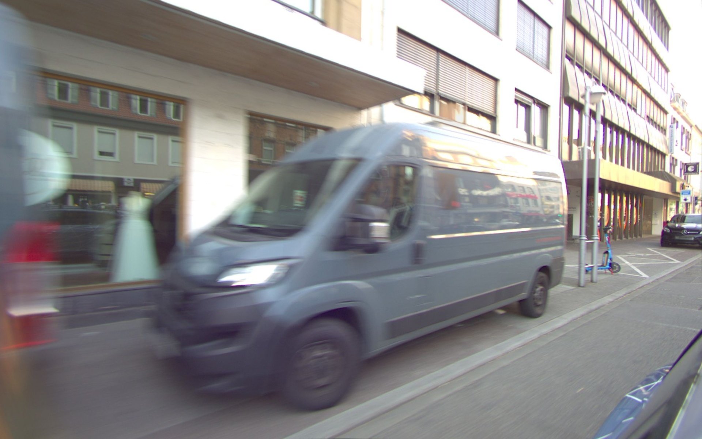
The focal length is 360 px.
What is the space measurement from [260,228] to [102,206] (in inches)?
1138

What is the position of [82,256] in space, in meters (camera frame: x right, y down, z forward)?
(-7.48, 1.12, 10.28)

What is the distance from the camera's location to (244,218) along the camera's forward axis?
3.60m

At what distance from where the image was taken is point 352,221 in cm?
288

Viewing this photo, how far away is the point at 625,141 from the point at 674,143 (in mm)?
13238

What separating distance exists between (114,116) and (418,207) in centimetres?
962

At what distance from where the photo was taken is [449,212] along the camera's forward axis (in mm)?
3774

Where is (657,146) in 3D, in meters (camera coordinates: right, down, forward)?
(23.56, -4.98, 27.48)

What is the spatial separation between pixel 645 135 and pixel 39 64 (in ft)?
104

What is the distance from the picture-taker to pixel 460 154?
3928 millimetres

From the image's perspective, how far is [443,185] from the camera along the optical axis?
12.2 ft

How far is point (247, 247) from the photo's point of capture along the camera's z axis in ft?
8.96

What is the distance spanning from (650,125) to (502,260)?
1175 inches

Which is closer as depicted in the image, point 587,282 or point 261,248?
point 261,248

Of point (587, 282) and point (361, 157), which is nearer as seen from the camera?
point (361, 157)

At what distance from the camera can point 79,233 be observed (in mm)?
12103

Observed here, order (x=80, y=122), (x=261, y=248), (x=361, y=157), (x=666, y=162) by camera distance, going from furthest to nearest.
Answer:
(x=666, y=162)
(x=80, y=122)
(x=361, y=157)
(x=261, y=248)

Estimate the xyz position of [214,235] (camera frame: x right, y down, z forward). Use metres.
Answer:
(-1.24, 0.18, 3.39)

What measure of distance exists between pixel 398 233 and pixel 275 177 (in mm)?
1497

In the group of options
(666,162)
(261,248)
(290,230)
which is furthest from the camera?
(666,162)

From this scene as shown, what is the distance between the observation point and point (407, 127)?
3.44 meters

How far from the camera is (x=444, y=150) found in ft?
12.3
